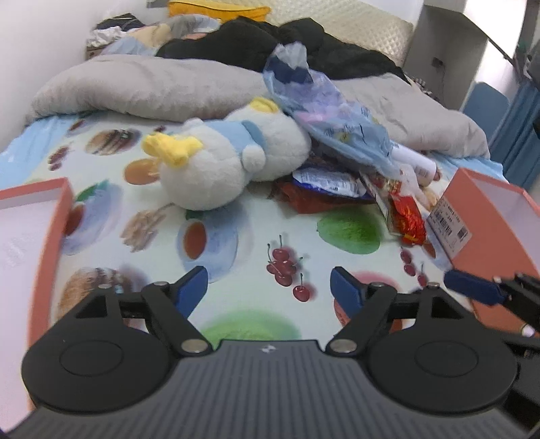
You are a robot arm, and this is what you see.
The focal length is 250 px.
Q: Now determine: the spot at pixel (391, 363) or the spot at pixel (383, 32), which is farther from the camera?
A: spot at pixel (383, 32)
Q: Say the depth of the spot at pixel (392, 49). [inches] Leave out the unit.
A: 60.3
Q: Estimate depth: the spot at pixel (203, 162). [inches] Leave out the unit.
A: 9.6
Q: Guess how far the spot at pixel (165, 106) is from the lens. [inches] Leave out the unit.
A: 16.7
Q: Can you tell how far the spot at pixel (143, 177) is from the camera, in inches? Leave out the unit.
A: 13.0
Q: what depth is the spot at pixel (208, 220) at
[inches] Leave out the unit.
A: 11.8
